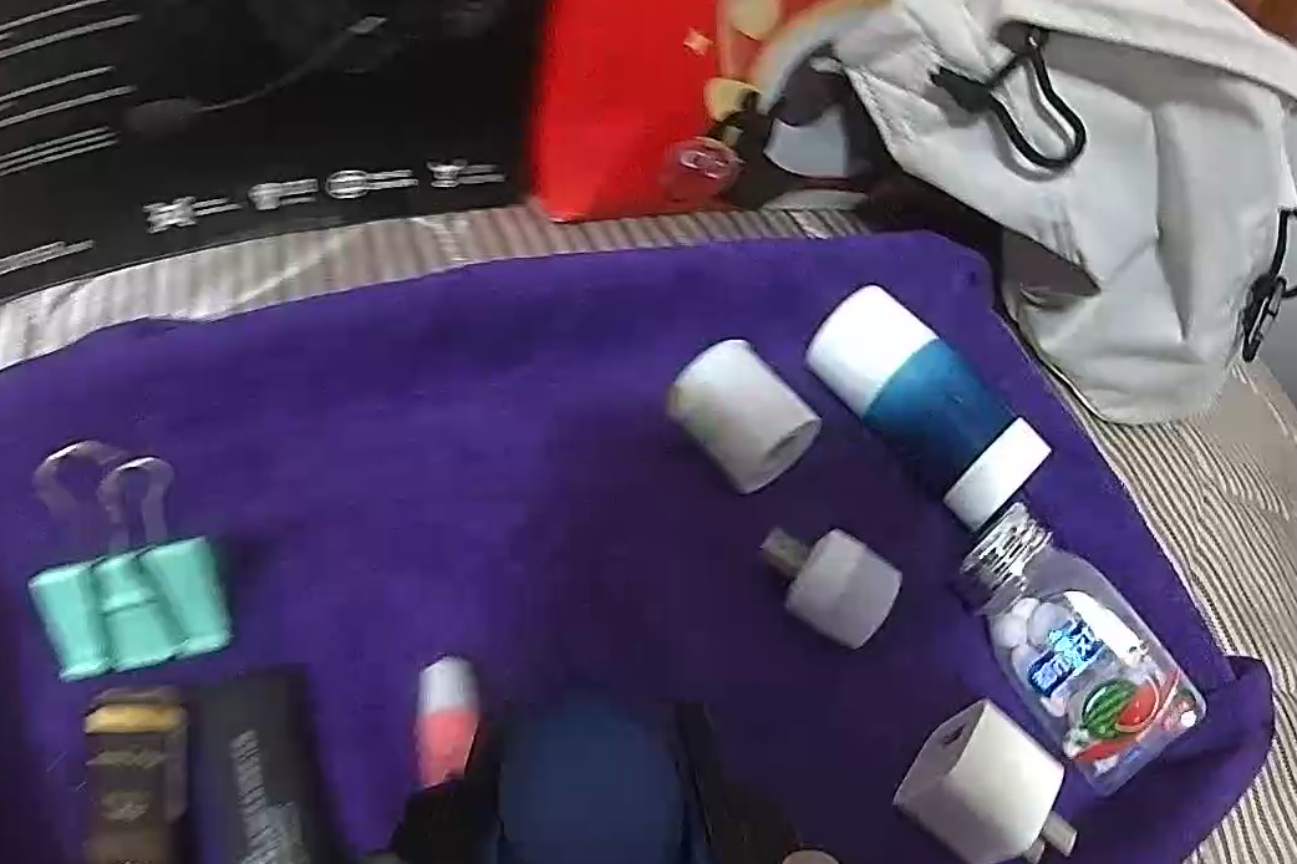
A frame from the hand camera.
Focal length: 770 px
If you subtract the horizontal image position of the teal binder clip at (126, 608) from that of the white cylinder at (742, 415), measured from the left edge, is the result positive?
Yes
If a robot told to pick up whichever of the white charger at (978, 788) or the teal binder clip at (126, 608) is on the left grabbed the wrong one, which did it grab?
The white charger
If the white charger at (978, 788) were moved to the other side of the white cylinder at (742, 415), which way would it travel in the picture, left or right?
Left
